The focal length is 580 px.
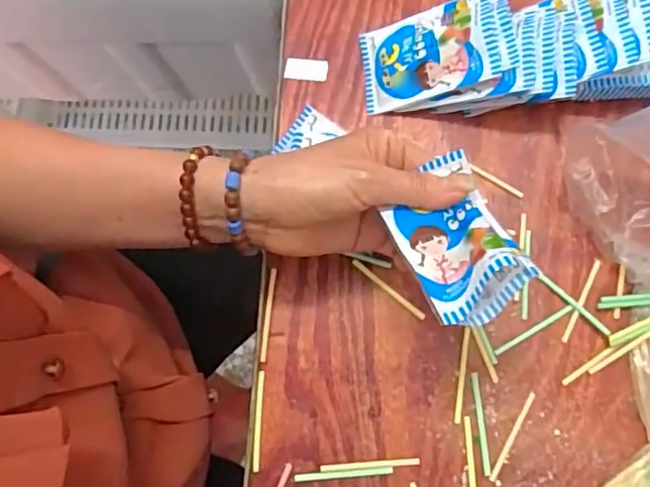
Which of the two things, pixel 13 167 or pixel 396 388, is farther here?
pixel 396 388

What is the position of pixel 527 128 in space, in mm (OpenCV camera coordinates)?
(151, -86, 418)

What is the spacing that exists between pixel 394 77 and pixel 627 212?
0.19m

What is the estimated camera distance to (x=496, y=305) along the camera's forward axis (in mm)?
284

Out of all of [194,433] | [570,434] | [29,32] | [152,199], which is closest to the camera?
[152,199]

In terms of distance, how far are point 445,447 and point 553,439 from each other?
0.07m

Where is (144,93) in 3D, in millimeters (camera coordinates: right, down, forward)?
(-198, -168, 657)

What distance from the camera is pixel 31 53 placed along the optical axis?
1.937ft

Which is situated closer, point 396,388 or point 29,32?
point 396,388

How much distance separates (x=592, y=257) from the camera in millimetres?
393

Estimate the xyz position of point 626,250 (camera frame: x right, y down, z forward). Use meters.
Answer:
(0.198, 0.005, 0.369)

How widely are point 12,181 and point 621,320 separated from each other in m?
0.38

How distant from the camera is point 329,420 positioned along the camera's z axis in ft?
1.29

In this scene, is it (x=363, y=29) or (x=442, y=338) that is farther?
(x=363, y=29)

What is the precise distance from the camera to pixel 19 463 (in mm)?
238

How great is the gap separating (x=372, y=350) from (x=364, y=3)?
271 millimetres

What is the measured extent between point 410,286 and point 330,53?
19.3cm

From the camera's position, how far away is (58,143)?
347 millimetres

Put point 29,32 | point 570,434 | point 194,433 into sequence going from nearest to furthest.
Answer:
point 570,434 < point 194,433 < point 29,32

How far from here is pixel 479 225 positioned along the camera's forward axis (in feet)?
0.96

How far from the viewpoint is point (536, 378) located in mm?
382

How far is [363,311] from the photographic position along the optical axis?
401mm

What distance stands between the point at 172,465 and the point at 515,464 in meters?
0.23
